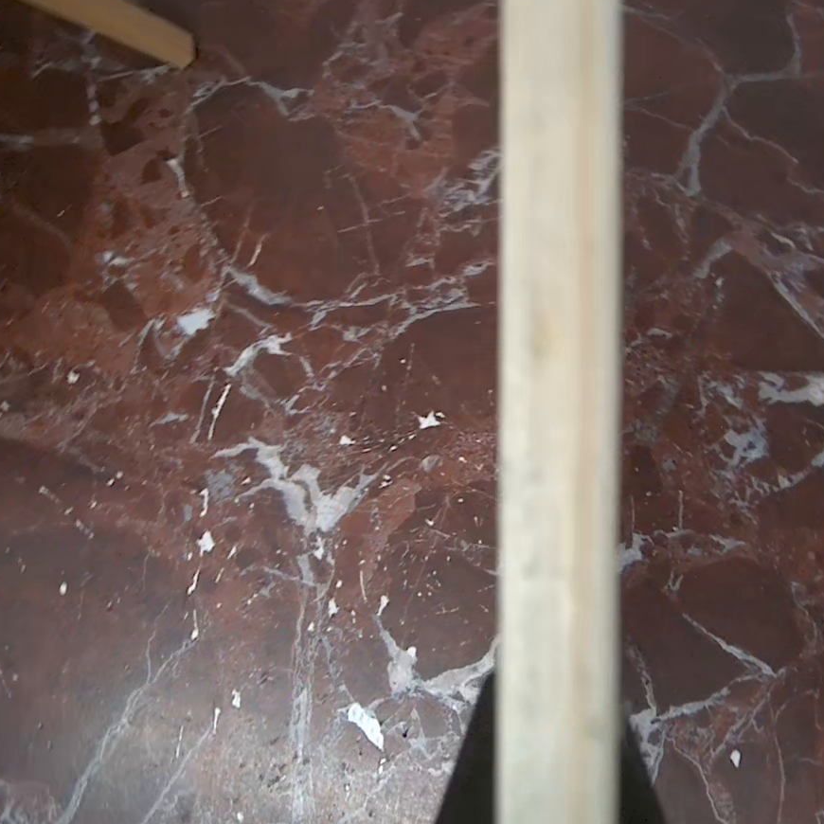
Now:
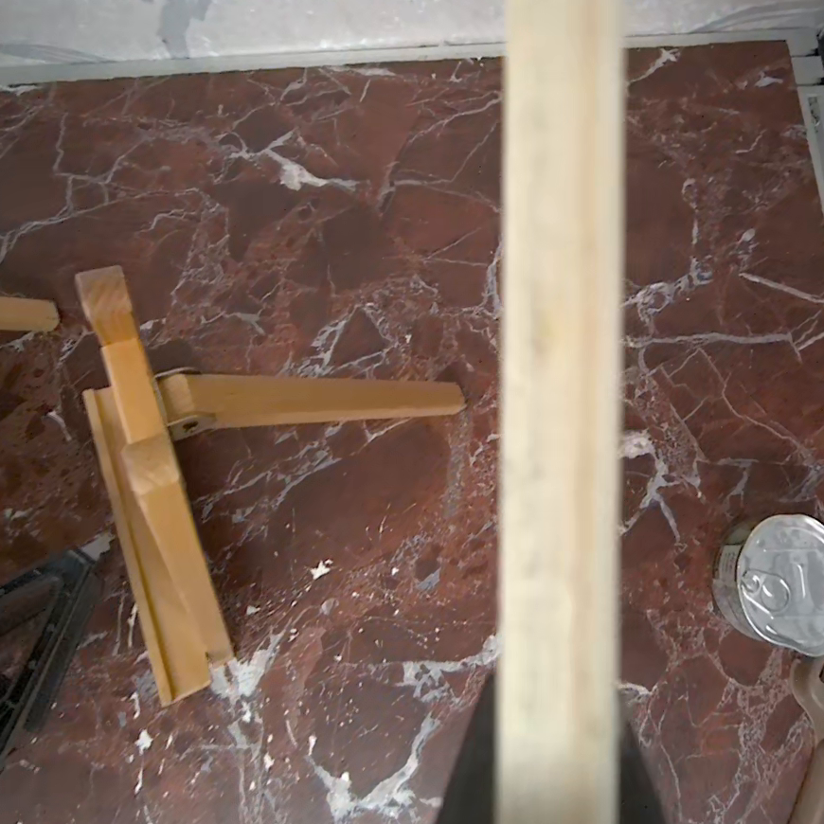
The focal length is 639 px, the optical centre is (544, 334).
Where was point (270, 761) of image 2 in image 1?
[334, 608]
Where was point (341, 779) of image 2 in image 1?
[407, 652]
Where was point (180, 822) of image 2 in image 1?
[228, 639]
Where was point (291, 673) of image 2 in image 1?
[375, 522]
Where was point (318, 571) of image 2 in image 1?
[427, 421]
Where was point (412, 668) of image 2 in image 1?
hidden
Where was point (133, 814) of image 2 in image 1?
[181, 614]
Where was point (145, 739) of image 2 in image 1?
[207, 541]
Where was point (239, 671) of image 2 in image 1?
[320, 501]
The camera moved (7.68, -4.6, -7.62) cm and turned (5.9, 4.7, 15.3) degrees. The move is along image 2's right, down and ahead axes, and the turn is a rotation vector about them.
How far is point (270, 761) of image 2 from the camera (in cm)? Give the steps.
Same point in image 1: (334, 608)
Lens distortion: small, but non-square pixels can throw off triangulation
Estimated depth ≈ 41.3 cm
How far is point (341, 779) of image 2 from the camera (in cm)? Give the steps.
Same point in image 1: (407, 652)
Lens distortion: small, but non-square pixels can throw off triangulation
Estimated depth ≈ 41.1 cm
